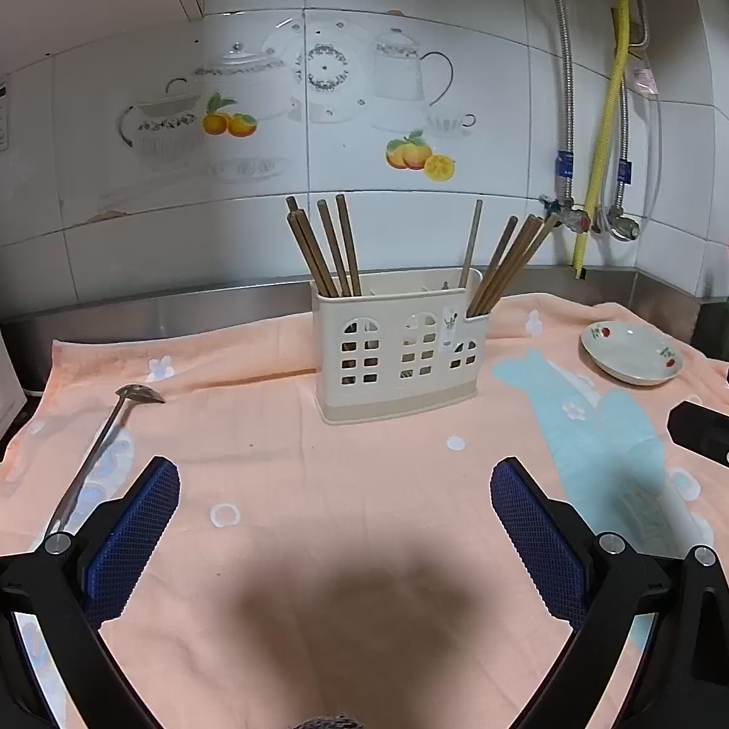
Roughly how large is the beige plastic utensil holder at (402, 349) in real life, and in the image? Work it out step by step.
Physical size: about 15.6 cm
Edge pixels: (397, 271), (406, 414)
Size in pixels = sqrt((406 - 397)^2 + (414 - 271)^2) = 143 px
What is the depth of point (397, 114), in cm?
42.0
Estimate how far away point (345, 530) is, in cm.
28.6
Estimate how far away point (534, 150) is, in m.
0.468
